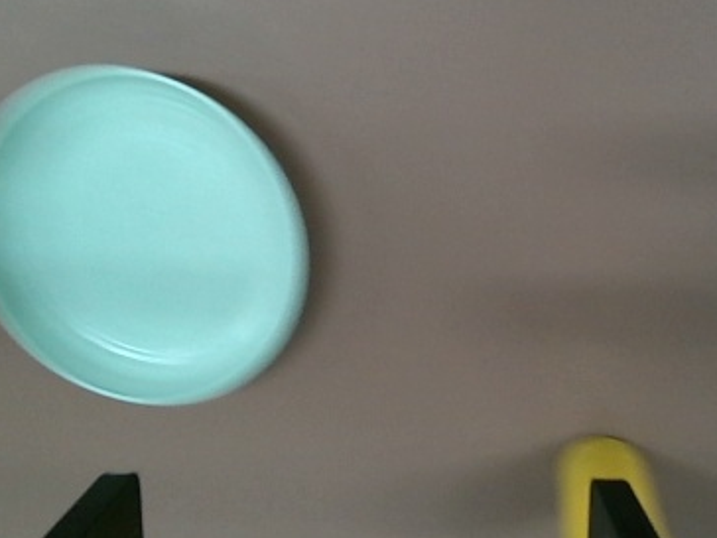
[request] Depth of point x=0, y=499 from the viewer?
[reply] 21.8 in
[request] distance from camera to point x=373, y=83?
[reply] 16.2 in
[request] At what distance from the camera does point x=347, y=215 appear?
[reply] 17.2 in
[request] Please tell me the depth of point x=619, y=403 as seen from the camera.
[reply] 17.3 in
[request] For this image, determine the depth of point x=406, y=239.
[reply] 17.1 in
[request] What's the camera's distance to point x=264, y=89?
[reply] 16.7 in
